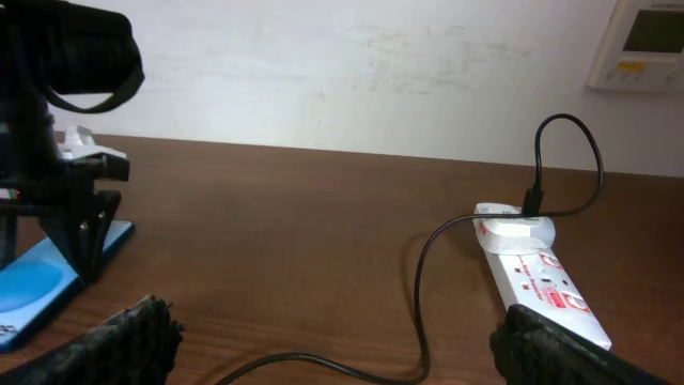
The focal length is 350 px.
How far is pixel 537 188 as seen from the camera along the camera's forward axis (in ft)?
1.113

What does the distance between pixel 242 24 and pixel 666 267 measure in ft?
2.096

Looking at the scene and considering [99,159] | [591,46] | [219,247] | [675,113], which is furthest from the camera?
[675,113]

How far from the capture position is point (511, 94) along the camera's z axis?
556mm

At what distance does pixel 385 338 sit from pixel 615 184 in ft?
1.676

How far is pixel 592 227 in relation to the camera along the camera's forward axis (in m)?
0.445

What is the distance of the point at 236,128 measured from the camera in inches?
24.60

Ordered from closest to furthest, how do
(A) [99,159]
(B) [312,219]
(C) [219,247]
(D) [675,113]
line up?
(A) [99,159] → (C) [219,247] → (B) [312,219] → (D) [675,113]

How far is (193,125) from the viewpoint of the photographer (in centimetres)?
63.0

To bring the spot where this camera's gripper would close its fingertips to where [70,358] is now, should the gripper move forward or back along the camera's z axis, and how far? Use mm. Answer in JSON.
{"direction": "back", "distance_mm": 33}

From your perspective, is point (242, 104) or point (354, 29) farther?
point (242, 104)

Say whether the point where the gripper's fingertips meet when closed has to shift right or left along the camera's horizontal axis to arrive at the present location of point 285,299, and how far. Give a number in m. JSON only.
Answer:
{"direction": "left", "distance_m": 0.048}

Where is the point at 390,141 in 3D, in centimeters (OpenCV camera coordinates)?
(9.1, -8.7, 61.2)

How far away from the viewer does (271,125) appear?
2.022 feet

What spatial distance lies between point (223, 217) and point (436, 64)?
393 mm

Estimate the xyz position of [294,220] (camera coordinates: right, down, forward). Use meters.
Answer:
(-0.055, 0.037, 0.431)

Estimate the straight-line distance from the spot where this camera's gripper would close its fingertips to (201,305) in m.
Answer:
0.255

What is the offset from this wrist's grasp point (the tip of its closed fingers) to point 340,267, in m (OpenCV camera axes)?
(0.002, 0.044, 0.264)

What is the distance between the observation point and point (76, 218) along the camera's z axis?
267mm

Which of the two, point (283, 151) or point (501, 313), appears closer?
point (501, 313)

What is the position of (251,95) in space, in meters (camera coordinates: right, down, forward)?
(-0.149, -0.163, 0.592)

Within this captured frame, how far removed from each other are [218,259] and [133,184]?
22.7 centimetres

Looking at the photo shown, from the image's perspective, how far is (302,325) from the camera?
11.57 inches

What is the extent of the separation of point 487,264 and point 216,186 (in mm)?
368

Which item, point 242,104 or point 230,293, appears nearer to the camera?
point 230,293

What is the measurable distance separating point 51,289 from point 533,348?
35.5cm

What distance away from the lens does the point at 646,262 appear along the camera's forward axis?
386 mm
